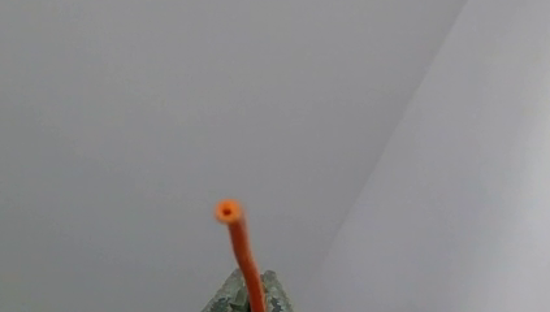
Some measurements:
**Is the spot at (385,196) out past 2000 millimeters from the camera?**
nope

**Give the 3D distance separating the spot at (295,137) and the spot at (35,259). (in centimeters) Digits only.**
41.9

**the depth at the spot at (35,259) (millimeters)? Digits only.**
751

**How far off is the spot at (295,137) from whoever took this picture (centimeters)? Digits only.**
89.1

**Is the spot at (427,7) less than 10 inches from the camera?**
nope

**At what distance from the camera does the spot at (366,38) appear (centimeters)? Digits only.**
86.2

